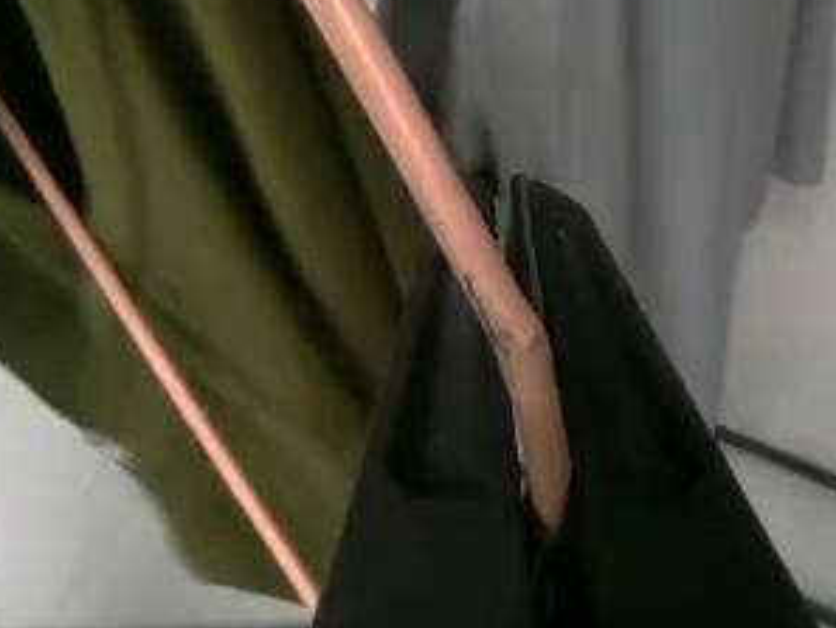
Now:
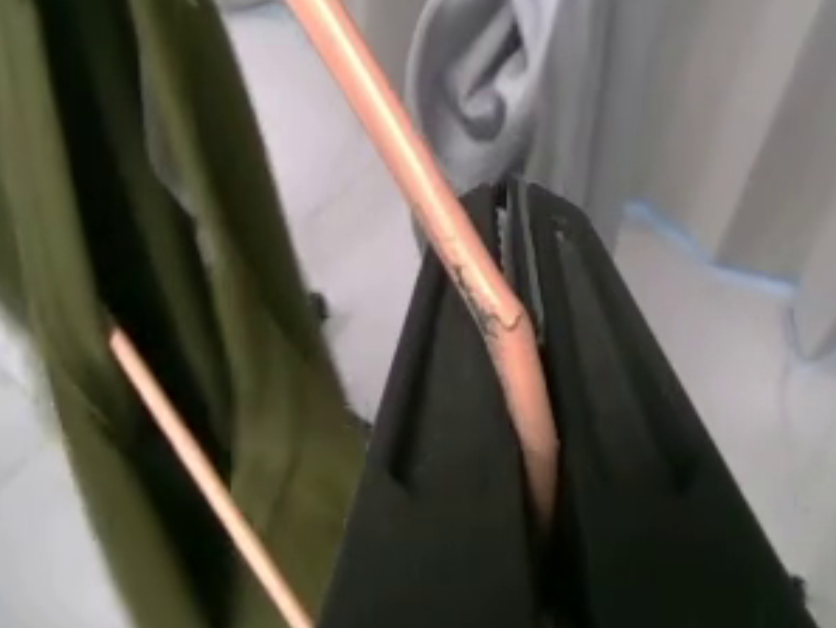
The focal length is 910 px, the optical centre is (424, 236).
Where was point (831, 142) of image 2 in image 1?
out of view
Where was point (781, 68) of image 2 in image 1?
out of view
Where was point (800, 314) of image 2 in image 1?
out of view
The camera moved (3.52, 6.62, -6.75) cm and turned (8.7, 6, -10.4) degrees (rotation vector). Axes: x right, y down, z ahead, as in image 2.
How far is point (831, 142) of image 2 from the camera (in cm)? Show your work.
Match in image 1: out of view, so can't triangulate
Estimated depth ≈ 116.0 cm
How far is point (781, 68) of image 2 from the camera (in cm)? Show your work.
Match in image 1: out of view, so can't triangulate
Estimated depth ≈ 113.5 cm
